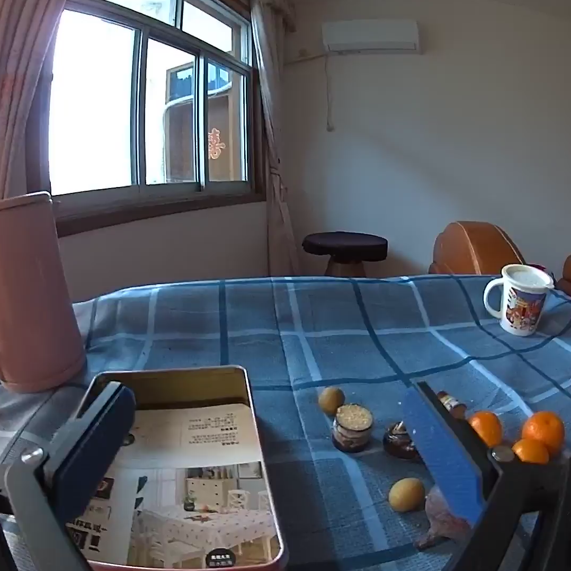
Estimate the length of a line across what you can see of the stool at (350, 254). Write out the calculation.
Real size ≈ 53.6 cm
Edge pixels: (308, 253), (386, 255)
Size in pixels = √((386 - 308)² + (255 - 253)²) = 78 px
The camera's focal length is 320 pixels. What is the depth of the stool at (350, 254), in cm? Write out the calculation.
Depth = focal length · real size / size in pixels = 320 · 53.6 / 78 = 219.9 cm
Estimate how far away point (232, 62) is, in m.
1.847
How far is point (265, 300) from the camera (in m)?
0.478
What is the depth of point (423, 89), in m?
1.937
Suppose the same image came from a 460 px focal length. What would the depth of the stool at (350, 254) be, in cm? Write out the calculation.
Depth = focal length · real size / size in pixels = 460 · 53.6 / 78 = 316.1 cm
